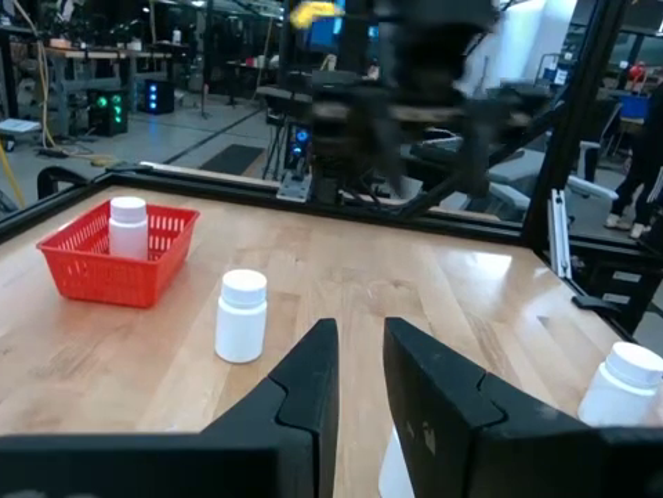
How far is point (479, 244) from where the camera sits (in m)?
0.74

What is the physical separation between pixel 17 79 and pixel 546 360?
4203mm

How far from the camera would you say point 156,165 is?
823 millimetres

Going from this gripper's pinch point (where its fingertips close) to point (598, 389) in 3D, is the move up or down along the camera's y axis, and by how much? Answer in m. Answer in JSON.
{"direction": "down", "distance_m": 0.087}

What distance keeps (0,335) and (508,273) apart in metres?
0.60

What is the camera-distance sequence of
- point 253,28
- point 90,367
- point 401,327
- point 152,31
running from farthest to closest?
point 253,28 > point 152,31 > point 90,367 > point 401,327

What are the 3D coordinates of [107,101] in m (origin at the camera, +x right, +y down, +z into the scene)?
(-1.914, -1.255, 3.739)

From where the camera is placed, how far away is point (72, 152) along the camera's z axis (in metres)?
3.29

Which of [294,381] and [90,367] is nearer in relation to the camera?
[294,381]

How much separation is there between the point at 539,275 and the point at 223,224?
1.531ft

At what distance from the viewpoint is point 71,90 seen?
349.1 centimetres

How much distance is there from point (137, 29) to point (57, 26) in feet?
2.15

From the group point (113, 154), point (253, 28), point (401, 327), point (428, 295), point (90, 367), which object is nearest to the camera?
point (401, 327)

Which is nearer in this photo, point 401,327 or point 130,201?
point 401,327

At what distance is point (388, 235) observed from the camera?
71.5cm

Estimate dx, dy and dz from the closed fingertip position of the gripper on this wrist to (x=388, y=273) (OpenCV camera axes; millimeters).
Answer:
(68, 11, 476)

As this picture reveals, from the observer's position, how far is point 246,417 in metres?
0.06

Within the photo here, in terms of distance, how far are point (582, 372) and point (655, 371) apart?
12.2cm

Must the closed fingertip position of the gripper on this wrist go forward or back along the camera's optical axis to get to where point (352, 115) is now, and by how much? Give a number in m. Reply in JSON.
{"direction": "forward", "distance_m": 0.216}

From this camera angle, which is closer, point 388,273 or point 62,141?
point 388,273

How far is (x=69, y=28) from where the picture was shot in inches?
129.49

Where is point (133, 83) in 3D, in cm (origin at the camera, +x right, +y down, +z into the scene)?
(-178.1, -148.3, 395.1)

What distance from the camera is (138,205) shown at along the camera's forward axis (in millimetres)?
470

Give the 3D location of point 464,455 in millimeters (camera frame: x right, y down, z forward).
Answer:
(18, 28, 61)

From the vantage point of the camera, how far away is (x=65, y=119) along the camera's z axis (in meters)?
3.47

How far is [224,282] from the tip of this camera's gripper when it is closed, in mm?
257

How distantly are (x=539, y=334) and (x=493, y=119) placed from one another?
274mm
